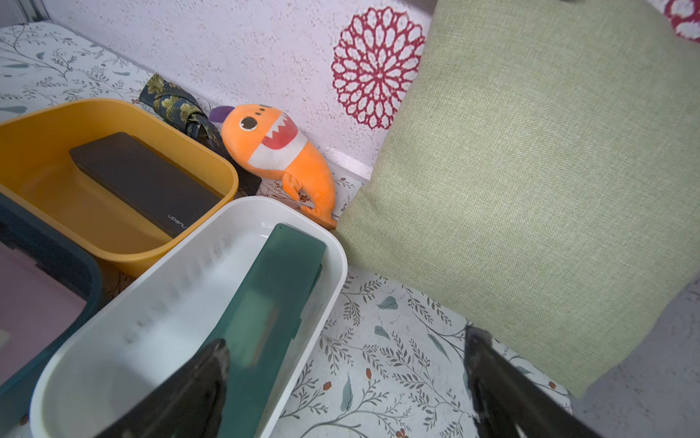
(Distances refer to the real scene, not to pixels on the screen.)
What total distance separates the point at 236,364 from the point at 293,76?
44.3cm

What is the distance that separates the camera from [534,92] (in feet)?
0.781

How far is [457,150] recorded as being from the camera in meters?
0.266

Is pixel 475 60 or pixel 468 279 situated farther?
pixel 468 279

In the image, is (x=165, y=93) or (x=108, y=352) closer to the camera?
(x=108, y=352)

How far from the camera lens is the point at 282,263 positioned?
0.929 ft

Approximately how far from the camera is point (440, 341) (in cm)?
33.6

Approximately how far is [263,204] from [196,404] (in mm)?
256

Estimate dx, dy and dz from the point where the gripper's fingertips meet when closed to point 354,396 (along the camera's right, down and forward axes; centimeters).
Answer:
(0.8, 13.6, 17.4)

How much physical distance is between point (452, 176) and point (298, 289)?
207mm

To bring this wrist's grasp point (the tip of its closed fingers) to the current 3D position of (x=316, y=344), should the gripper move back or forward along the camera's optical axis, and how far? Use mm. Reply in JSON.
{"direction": "forward", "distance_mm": 194}

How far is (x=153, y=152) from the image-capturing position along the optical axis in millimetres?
348

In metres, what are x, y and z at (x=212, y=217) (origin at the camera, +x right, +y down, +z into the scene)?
(-0.151, 0.003, 0.274)

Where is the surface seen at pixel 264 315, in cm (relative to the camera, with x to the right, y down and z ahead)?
(-8.4, 9.6, 24.8)

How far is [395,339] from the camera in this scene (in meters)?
0.320

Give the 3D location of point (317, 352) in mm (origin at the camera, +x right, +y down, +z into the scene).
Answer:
(-35, 150, 285)

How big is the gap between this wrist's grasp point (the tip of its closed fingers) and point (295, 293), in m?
0.185

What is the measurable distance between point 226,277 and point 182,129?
0.259m

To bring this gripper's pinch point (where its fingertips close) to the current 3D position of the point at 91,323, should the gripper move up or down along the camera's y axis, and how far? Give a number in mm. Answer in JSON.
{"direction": "down", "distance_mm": 28}

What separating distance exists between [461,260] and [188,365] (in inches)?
11.14

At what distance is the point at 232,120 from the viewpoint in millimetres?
357

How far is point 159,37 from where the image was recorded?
50.5 centimetres

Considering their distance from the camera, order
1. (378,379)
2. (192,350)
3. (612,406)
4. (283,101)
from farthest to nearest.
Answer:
(283,101), (612,406), (378,379), (192,350)

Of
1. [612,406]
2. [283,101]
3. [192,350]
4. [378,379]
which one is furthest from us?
[283,101]

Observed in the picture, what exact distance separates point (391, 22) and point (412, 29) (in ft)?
0.108

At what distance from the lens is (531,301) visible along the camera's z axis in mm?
286

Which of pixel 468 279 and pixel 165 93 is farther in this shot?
pixel 165 93
